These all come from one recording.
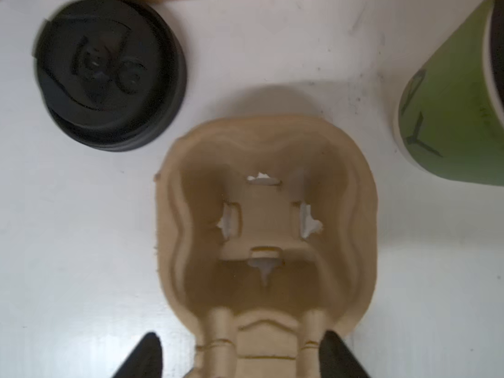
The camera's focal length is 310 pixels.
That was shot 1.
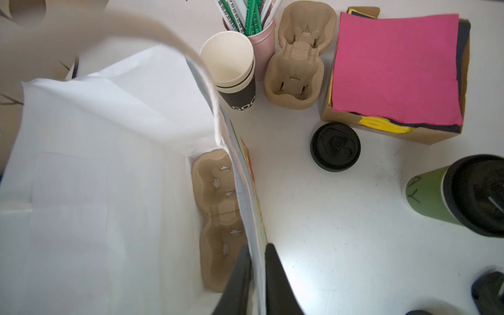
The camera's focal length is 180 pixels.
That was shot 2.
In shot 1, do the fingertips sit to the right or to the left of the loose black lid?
Right
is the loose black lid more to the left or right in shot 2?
Right
